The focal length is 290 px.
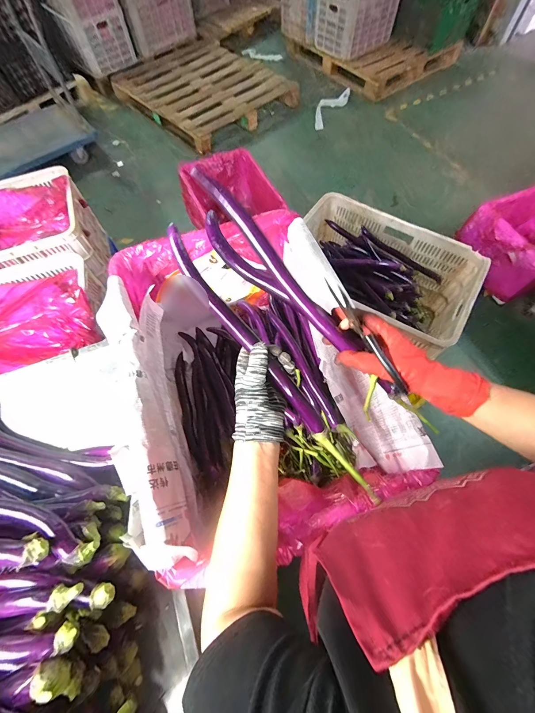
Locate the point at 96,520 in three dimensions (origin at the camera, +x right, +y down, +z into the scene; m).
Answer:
(-0.254, 0.244, 0.436)

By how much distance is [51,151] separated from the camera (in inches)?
76.51

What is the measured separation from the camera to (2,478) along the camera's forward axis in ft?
1.499

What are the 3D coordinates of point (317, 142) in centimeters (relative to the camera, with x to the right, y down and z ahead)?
(35.7, -153.5, 210.2)

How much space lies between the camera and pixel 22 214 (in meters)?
1.101

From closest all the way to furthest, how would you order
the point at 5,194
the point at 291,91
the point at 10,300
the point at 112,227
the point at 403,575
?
the point at 403,575, the point at 10,300, the point at 5,194, the point at 112,227, the point at 291,91

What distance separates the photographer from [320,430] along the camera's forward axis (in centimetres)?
42.4

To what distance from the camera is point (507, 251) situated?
1.373 meters

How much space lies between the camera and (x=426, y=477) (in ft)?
1.351

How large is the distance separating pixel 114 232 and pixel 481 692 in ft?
7.720

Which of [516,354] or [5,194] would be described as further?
[516,354]

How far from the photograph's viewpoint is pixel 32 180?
3.869ft

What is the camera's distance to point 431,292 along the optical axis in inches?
43.32

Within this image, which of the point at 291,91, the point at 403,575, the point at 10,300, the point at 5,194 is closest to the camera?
the point at 403,575

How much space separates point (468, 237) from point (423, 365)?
153.9 centimetres

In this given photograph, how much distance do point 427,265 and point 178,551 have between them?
1103 millimetres

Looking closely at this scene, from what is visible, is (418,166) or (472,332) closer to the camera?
(472,332)

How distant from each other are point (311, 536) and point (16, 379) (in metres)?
0.642

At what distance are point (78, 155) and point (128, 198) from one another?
49.1 centimetres

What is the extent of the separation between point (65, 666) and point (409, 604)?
1.189 ft

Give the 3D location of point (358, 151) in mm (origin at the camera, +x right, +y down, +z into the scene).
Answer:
(624, -1401, 2001)

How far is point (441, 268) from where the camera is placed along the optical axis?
1014 mm

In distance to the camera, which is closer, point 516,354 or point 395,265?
point 395,265
